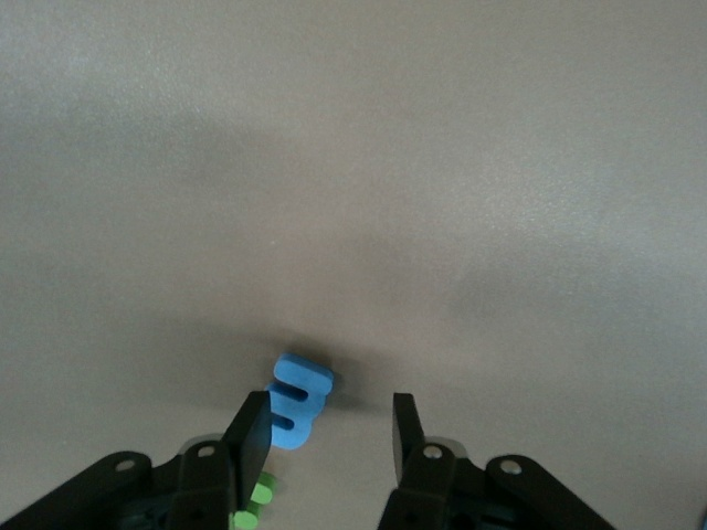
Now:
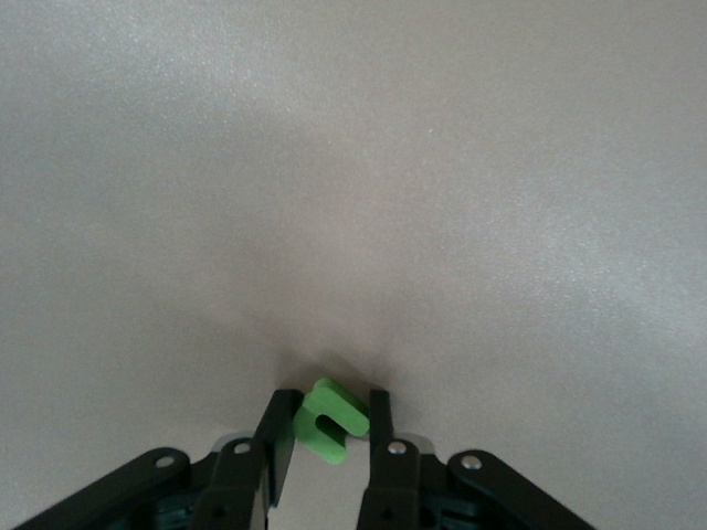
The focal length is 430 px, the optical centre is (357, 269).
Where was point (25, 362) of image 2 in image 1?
out of view
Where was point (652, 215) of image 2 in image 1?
[475, 273]
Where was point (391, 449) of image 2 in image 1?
on the gripper
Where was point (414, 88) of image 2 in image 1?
[247, 212]
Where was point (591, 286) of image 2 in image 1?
[438, 341]
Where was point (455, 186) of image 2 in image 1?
[302, 284]
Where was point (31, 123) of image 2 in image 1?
out of view
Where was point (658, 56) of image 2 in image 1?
[447, 144]
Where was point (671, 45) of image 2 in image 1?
[455, 133]
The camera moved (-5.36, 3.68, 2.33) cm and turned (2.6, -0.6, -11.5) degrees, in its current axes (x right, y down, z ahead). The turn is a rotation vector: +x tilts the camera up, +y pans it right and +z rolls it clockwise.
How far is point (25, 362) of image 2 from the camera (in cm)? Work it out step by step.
In image 1: out of view, so can't triangulate
Estimated depth ≈ 15.2 cm
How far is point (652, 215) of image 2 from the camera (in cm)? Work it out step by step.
In image 1: (475, 273)
Lens distortion: small
Without the rotation = (475, 273) rotated by (-2.6, 0.6, 11.5) degrees = (475, 316)
Parallax in x = 475 − 652 = -177 px
Pixels from centre = 475 − 357 = 118 px
Depth = (focal length × move right − pixels from centre × move ahead) / parallax = (430 × (-5.36) − 118 × 2.33) / (-177) = (-2304.8 − 274.94) / (-177) = -2579.74 / (-177) = 14.6 cm
